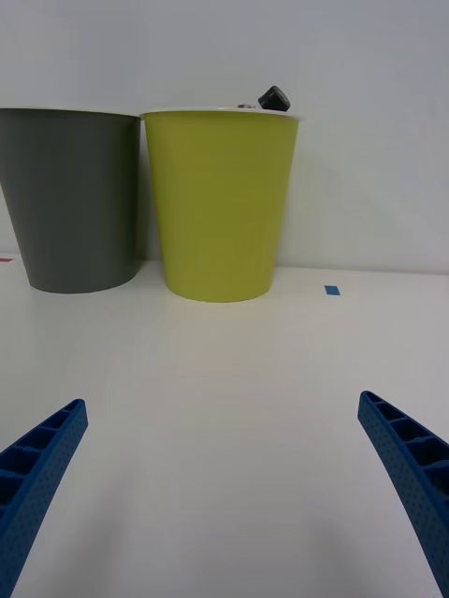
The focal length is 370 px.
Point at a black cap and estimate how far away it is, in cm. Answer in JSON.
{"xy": [275, 98], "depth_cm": 39.9}
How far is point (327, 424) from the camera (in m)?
0.280
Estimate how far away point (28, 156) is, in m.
0.417
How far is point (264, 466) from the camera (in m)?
0.241
